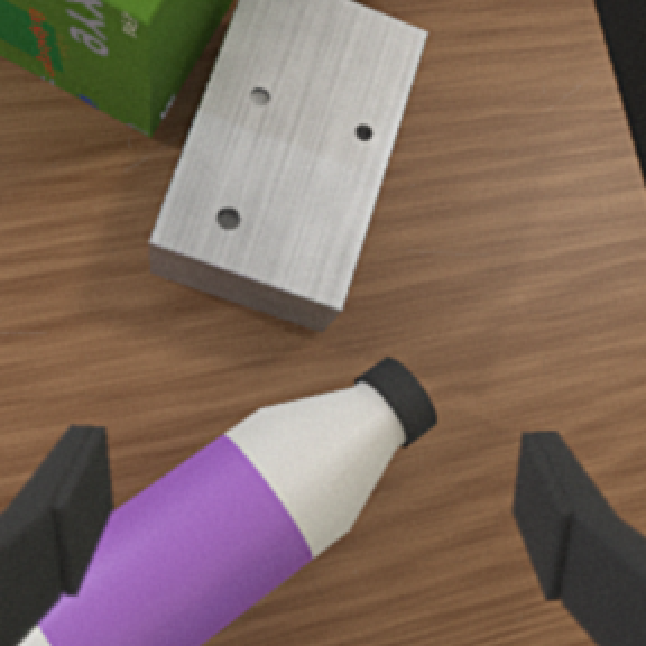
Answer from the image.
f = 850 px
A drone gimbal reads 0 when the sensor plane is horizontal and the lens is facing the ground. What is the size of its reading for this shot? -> Around 17°
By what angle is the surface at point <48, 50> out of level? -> Around 90°
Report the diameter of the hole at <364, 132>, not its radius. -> Around 0.7cm
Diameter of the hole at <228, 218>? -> Around 0.8cm
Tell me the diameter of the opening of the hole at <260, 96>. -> Around 0.7cm
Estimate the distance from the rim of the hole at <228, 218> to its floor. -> Around 0.7cm
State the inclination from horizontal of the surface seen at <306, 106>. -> Around 0°
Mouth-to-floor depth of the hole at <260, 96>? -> Around 0.3cm
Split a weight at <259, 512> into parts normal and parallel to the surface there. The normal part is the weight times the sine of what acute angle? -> Around 88°
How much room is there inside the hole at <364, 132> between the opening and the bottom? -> Around 0.7cm
